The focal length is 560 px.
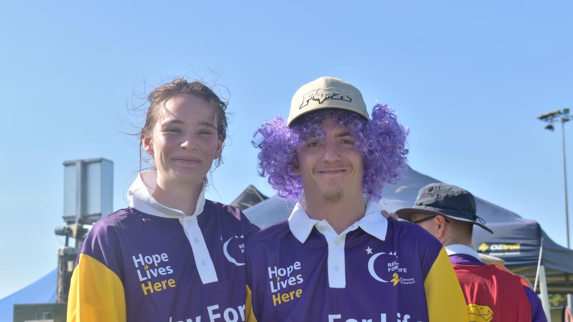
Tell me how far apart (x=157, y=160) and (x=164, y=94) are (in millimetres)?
398

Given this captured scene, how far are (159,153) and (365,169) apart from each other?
115cm

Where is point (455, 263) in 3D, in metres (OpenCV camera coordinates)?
(1.11, 0.67, 3.65)

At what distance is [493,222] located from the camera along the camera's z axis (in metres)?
7.09

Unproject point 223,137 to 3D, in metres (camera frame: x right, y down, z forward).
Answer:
(-0.37, -0.14, 3.24)

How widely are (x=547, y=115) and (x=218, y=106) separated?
26105 millimetres

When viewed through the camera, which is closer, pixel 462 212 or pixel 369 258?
pixel 369 258

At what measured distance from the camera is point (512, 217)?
7168mm

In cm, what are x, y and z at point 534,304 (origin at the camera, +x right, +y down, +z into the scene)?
(159, 92, 357)

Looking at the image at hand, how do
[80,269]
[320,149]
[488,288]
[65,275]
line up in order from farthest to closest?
[65,275] > [488,288] > [320,149] > [80,269]

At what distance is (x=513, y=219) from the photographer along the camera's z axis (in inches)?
279

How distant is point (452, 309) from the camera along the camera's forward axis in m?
2.48

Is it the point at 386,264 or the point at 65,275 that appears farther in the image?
the point at 65,275

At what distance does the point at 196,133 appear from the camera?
9.61 feet

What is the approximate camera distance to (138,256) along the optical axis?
102 inches

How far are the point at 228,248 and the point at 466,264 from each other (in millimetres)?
1703

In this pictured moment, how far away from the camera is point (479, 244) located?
22.7 feet

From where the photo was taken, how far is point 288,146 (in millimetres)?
3107

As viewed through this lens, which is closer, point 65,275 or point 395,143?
point 395,143

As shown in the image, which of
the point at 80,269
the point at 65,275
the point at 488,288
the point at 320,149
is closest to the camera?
the point at 80,269

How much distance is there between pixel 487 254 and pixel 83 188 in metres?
5.35

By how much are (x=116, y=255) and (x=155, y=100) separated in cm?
96

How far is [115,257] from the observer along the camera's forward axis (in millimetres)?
2514
